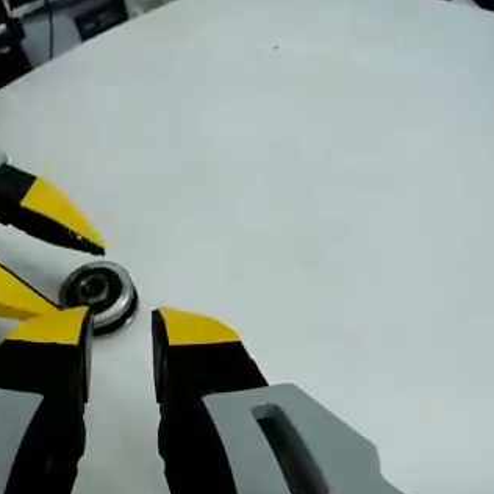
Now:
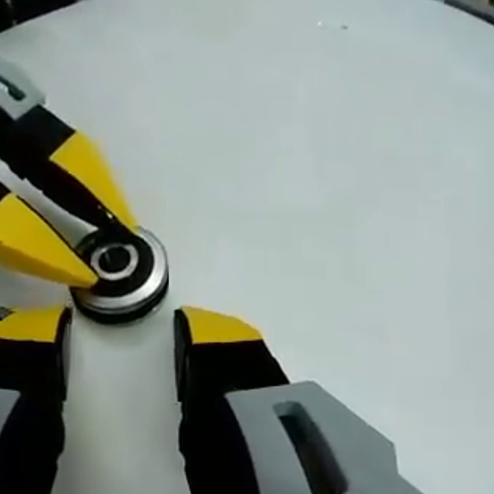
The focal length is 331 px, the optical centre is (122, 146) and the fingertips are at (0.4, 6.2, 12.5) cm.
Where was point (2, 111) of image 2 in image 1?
out of view
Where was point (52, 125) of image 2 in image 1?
[17, 178]
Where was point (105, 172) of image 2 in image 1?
[69, 206]
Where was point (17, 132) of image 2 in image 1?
out of view
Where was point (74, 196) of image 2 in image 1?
[48, 230]
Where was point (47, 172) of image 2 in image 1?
[23, 215]
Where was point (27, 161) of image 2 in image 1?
[5, 211]
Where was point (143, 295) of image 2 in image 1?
[115, 311]
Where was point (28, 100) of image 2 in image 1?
out of view
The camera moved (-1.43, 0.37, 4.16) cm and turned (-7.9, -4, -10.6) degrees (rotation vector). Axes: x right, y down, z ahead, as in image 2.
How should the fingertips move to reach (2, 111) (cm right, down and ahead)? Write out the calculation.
Same point in image 1: out of view, so can't triangulate
Depth by eye ≈ 13.7 cm
Right of the camera ≈ -5.3 cm
Down from the camera ≈ -1.5 cm
Offset = (right, down, depth) - fingertips = (-5.3, -1.5, 13.7) - (0.4, 6.2, 12.5) = (-5.7, -7.7, 1.2) cm
If I closed now, would that point be between the fingertips? no
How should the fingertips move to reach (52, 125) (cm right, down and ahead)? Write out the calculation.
Same point in image 1: (17, 178)
Lens distortion: too large to triangulate
Depth by eye ≈ 13.9 cm
Right of the camera = (x - centre x) × depth / focal length = (52 - 122) × 13.9 / 331 = -2.9 cm
Down from the camera = (y - centre y) × depth / focal length = (125 - 146) × 13.9 / 331 = -0.9 cm
Offset = (right, down, depth) - fingertips = (-2.9, -0.9, 13.9) - (0.4, 6.2, 12.5) = (-3.3, -7.1, 1.4) cm
If I closed now, would that point be between the fingertips? no
